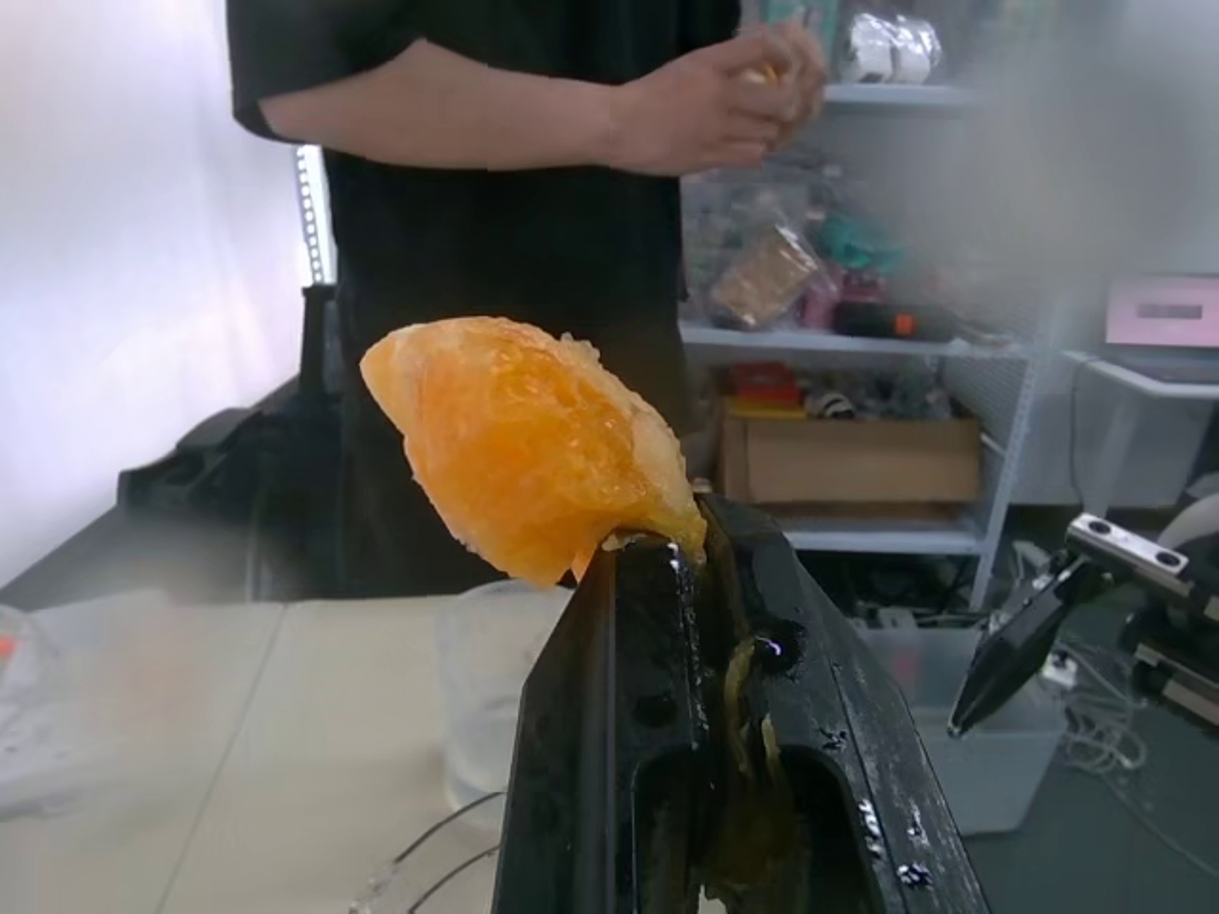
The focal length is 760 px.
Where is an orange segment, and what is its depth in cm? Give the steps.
Location: (539, 457)
Edge pixels: (433, 503), (639, 396)
Size in pixels = √((639 − 433)² + (503 − 396)²) = 232 px
Real size ≈ 3.0 cm
Distance from the camera = focal length × real size / size in pixels = 760 × 3.0 / 232 = 9.8 cm
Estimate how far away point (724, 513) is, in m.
0.090
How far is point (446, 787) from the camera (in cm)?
43.0
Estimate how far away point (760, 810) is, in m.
0.063
